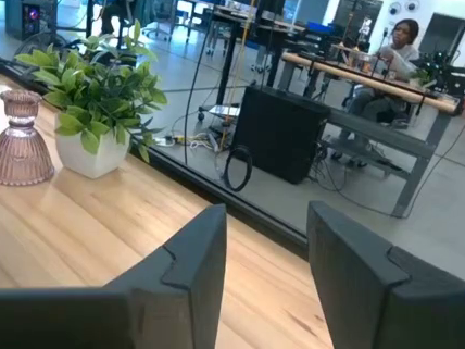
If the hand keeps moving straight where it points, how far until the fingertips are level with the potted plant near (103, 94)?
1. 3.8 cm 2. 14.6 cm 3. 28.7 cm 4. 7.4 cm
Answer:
3. 28.7 cm
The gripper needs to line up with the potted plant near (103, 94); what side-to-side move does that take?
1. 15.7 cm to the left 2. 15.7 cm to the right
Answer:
1. 15.7 cm to the left
